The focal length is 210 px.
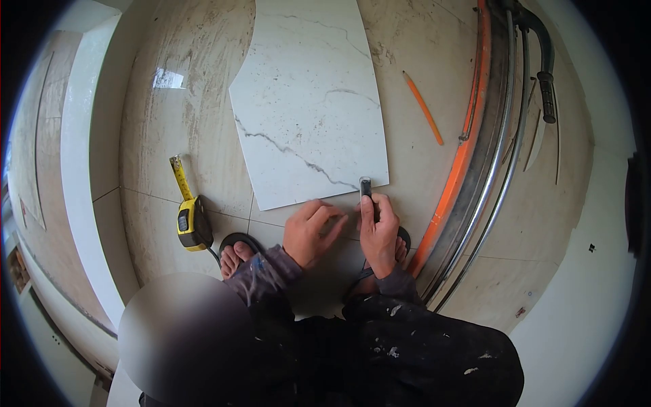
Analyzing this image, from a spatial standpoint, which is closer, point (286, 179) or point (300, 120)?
point (300, 120)

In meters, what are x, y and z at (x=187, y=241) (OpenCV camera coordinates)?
(-0.234, 0.062, 0.301)

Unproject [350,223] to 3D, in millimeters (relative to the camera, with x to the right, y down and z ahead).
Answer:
(54, 35, 405)

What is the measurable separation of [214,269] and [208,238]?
113 millimetres

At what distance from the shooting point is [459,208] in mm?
420

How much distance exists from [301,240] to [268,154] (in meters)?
0.152

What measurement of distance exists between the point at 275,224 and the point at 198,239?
0.151m

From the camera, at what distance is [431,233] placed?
444 millimetres

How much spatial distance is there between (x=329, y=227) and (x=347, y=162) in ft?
0.388

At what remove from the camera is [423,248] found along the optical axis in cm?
45.8

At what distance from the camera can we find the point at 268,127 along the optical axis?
0.317 m

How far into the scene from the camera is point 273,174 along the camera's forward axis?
0.352 meters

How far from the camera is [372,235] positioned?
34.3 centimetres

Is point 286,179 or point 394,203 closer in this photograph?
point 286,179

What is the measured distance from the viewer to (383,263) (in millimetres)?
341

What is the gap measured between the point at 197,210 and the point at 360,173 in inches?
11.85

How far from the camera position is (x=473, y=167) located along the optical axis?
380 millimetres

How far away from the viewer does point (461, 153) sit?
0.378m

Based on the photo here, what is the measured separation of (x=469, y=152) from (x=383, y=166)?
217 millimetres

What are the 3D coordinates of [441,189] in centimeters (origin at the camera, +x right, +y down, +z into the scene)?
(27.1, -3.8, 42.4)
